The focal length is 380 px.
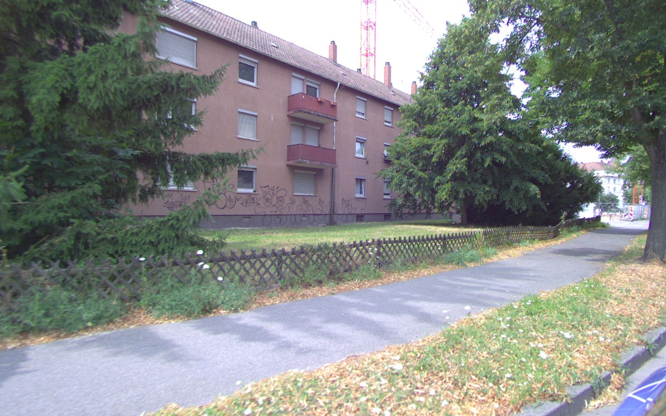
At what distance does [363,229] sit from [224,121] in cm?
868

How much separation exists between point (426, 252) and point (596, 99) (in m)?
5.17

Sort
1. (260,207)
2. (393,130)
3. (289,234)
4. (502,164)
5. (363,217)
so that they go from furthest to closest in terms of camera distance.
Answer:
1. (393,130)
2. (363,217)
3. (502,164)
4. (260,207)
5. (289,234)

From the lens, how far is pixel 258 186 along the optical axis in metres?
20.6

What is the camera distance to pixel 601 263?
31.8ft

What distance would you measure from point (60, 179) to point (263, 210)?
1457cm

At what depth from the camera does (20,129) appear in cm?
593

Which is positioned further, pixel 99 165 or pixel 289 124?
pixel 289 124

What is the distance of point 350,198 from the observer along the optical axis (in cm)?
2640

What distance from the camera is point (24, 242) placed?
5.94m

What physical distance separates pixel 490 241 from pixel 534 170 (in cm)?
1254

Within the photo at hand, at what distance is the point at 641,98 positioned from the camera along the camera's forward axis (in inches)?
316

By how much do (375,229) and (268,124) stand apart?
26.6ft

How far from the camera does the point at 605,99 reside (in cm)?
981

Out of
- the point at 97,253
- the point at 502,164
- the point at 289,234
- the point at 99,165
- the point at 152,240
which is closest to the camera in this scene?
the point at 97,253

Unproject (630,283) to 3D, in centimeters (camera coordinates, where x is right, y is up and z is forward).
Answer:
(545, -133, 706)

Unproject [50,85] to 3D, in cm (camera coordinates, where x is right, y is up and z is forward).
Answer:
(-390, 163, 529)

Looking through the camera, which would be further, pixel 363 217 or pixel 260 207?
pixel 363 217

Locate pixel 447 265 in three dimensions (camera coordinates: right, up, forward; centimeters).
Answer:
(256, -123, 862)

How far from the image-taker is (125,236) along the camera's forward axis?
5864 millimetres

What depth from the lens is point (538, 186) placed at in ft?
65.7

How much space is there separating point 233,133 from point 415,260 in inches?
540
